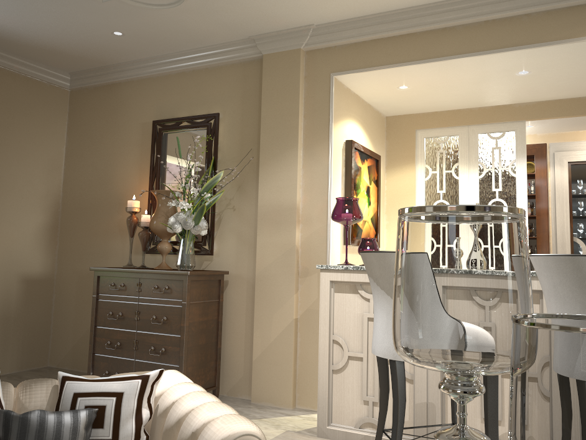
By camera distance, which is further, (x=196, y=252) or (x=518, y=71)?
(x=196, y=252)

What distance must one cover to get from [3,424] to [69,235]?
3404 millimetres

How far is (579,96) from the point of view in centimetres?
378

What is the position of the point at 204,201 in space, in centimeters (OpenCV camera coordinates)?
(-55, -11, 345)

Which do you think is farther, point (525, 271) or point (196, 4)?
point (196, 4)

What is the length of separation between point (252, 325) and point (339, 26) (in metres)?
1.99

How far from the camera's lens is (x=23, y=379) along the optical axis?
3.96 meters

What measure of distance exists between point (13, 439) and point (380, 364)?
1427 millimetres

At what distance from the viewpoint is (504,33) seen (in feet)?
9.87

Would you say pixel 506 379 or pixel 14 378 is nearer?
pixel 506 379

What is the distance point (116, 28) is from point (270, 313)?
2114 millimetres

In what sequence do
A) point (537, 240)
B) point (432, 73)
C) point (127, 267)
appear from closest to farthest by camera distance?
point (432, 73) → point (127, 267) → point (537, 240)

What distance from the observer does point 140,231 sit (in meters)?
3.80

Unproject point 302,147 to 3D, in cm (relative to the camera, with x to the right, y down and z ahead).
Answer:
(6, -46, 353)

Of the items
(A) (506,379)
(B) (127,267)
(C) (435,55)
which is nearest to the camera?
(A) (506,379)

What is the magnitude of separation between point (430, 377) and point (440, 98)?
209cm

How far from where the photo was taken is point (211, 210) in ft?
12.4

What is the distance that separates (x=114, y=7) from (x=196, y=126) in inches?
38.1

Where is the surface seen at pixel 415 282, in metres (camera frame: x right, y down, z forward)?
(0.21, 0.11, 0.97)

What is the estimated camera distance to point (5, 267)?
4.09 meters

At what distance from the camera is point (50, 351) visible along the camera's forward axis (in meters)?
4.44

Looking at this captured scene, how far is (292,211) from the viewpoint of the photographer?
3463mm

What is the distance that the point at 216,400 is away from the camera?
4.55 feet
